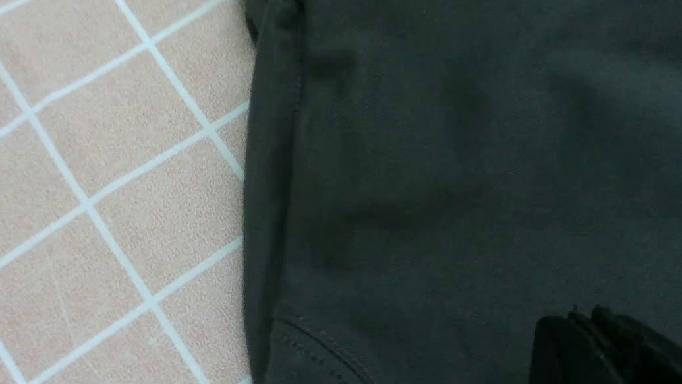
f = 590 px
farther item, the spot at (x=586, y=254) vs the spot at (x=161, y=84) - The spot at (x=161, y=84)
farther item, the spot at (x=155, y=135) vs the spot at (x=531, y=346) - The spot at (x=155, y=135)
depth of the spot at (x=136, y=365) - 19.0 cm
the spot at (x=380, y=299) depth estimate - 18.4 cm
